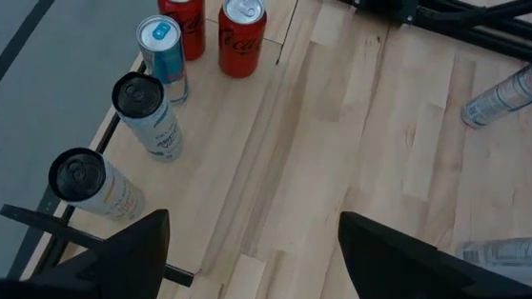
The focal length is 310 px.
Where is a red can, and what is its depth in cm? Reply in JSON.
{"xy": [242, 18], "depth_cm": 39.8}
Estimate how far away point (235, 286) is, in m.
0.46
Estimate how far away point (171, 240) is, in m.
0.43
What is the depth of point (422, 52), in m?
0.60
